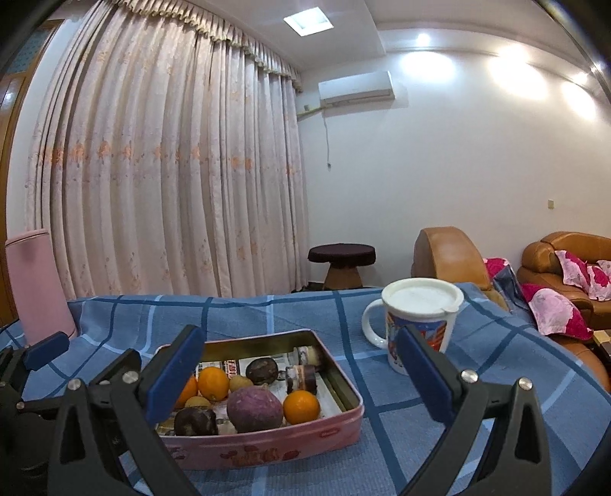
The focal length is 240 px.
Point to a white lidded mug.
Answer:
[416, 321]

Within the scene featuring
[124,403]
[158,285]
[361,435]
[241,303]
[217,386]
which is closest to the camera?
[124,403]

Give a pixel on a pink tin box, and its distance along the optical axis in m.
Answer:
(267,450), 0.134 m

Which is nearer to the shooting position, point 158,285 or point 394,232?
point 158,285

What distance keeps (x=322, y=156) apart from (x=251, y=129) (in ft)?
3.222

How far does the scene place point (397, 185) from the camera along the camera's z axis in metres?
2.169

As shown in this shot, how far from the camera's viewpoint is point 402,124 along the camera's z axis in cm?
195.2

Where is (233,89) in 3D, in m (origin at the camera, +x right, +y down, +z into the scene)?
(-0.540, -1.426, 1.500)

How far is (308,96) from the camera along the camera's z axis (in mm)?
2312

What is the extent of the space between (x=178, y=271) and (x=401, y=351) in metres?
1.437

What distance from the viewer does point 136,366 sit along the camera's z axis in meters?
0.119

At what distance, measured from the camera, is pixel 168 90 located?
1025 millimetres

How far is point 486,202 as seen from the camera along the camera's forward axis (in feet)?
5.671

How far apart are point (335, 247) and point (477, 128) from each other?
2023mm

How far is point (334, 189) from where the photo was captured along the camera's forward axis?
8.181ft

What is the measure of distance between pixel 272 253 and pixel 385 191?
132.1cm

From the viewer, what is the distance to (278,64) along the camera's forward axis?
1856 mm

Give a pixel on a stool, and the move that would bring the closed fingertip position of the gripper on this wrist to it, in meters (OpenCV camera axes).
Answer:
[342,267], offset (0.395, 0.021, 1.954)

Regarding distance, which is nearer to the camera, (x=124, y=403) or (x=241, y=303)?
(x=124, y=403)

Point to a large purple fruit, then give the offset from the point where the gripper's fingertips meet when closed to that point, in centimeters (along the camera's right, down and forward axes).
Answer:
(254,408), offset (-3.6, 8.1, 2.8)

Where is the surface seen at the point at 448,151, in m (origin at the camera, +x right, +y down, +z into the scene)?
(1.505, -1.100, 1.799)
